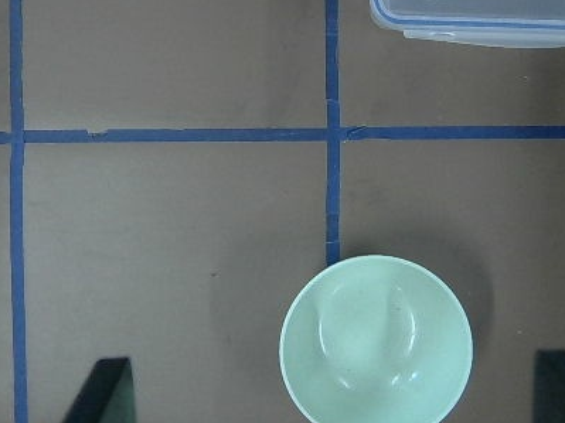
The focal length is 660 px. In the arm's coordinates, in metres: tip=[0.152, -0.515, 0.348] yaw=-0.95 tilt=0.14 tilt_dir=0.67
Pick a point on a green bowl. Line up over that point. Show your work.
Green bowl: at (377, 337)
Going straight down, the gripper lands at: (301, 219)
Offset right in the picture ~ 0.055 m
Offset up in the picture ~ -0.091 m
Picture right, in the arm's axes = (cos(yaw), sin(yaw)) = (cos(-0.95), sin(-0.95)) = (0.582, -0.813)
Picture up, in the arm's axes = (-sin(yaw), cos(yaw)) = (0.813, 0.582)
Move = offset right * picture right + offset up * picture up = 0.055 * (0.582, -0.813) + (-0.091) * (0.813, 0.582) = (-0.042, -0.098) m
Target = tip + move = (0.152, -0.515) + (-0.042, -0.098) = (0.110, -0.613) m
Distance to move = sqrt((-0.042)**2 + (-0.098)**2) = 0.107 m
Lined up before the move (within 0.02 m)? 0.107 >= 0.02, so no
